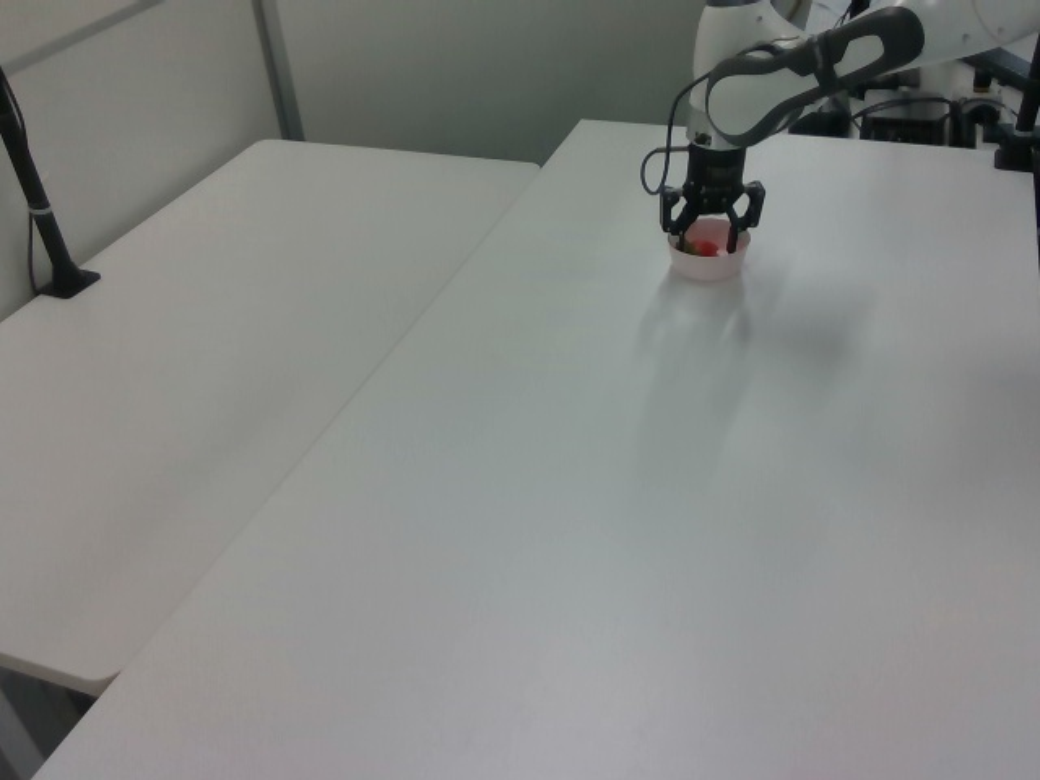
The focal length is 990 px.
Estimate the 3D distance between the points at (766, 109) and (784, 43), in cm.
11.3
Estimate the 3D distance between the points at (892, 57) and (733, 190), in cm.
35.7
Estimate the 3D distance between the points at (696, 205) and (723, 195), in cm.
3.9
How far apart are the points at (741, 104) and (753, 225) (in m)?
0.29
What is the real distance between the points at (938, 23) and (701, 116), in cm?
33.2
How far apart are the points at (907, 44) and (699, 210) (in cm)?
39.9
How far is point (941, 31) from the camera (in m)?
0.98
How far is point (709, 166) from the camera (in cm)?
129.3
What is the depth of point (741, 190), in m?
1.34
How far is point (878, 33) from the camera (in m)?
1.00
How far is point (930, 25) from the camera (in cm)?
98.2
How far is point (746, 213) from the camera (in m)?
1.39
